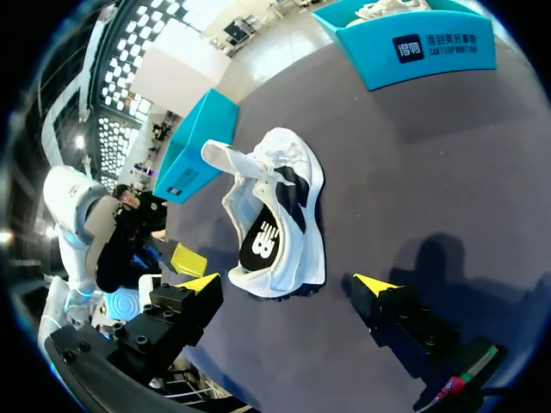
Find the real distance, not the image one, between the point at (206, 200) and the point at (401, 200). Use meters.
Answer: 0.518 m
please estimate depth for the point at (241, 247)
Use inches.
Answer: 9.2 in
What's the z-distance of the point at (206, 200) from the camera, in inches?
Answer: 20.7 in
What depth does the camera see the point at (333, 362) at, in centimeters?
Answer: 18.8 cm
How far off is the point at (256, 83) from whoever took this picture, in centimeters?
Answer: 252.7 cm
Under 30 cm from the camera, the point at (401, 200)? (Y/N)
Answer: Y
